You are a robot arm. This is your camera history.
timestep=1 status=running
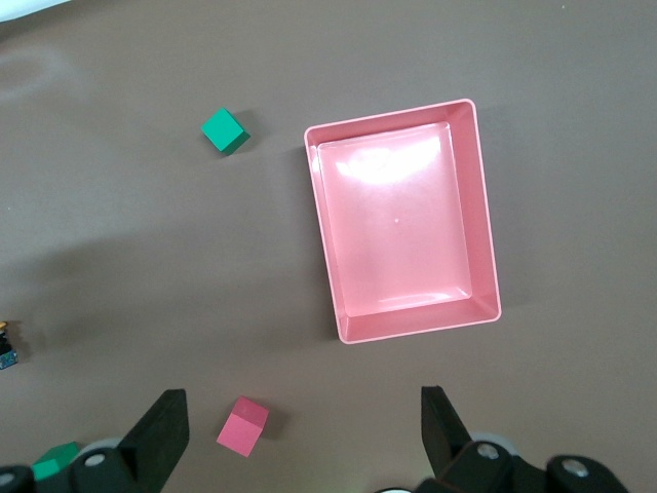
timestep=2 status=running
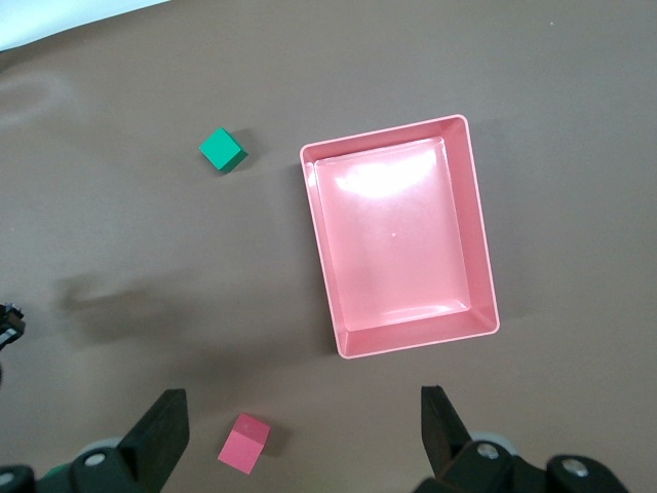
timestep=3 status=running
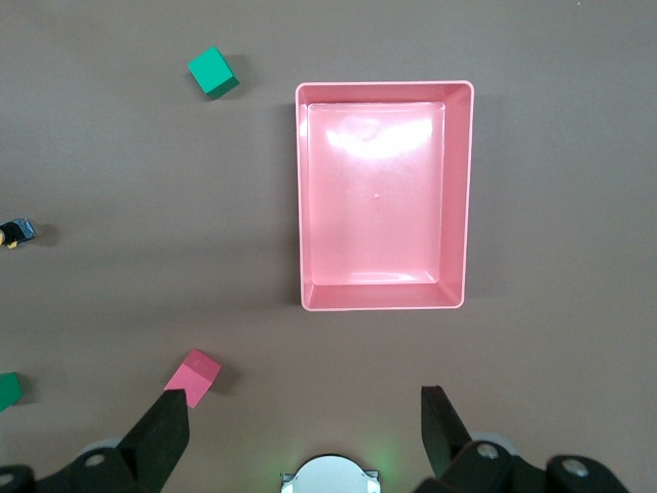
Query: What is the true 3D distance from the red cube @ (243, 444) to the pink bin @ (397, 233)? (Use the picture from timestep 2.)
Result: 43.6 cm.
